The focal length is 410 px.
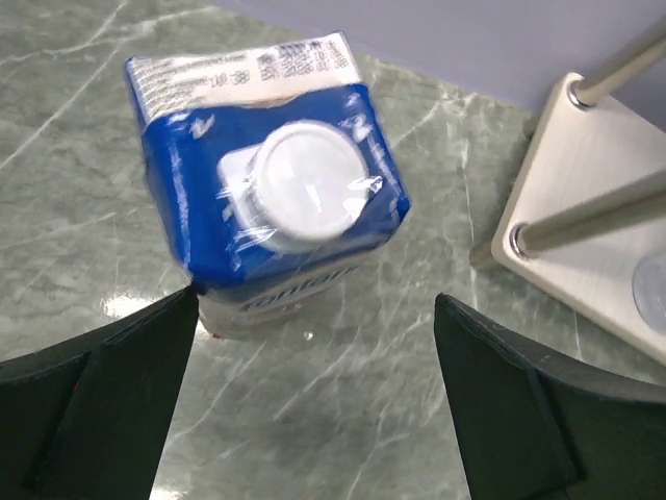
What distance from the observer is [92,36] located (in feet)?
1.101

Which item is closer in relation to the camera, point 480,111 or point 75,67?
point 75,67

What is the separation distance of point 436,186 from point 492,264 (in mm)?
87

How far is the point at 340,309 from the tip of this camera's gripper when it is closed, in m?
0.188

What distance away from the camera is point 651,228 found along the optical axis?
34.8cm

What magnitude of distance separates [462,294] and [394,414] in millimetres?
120

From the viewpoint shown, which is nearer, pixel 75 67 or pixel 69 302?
pixel 69 302

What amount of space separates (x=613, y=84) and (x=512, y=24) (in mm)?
97

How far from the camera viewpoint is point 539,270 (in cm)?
31.2

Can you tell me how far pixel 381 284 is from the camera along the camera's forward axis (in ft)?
1.142

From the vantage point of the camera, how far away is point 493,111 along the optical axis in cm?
41.8

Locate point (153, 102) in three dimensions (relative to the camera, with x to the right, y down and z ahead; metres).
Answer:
(-0.048, -0.040, 0.108)

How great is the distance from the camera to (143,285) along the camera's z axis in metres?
0.304

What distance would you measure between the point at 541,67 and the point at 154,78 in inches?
14.83

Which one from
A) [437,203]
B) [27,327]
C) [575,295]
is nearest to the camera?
[27,327]

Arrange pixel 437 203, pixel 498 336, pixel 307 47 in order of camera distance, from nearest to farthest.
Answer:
pixel 498 336, pixel 307 47, pixel 437 203

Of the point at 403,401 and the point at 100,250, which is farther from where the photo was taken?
the point at 403,401

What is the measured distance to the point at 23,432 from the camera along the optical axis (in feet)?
0.217

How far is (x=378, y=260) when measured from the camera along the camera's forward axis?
0.352 m

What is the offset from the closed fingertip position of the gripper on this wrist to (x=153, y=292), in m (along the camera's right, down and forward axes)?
(-0.128, 0.012, 0.155)

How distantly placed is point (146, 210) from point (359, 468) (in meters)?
0.259

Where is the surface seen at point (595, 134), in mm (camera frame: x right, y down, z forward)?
(233, -104, 356)

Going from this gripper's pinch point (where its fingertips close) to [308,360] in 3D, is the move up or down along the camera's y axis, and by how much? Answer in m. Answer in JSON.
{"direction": "down", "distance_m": 0.067}

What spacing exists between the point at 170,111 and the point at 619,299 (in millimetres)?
357

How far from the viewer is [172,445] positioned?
285mm

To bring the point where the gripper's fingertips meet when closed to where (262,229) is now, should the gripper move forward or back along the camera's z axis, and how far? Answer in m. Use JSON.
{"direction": "back", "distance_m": 0.049}

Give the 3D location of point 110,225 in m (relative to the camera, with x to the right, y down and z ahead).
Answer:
(-0.168, -0.021, 0.307)
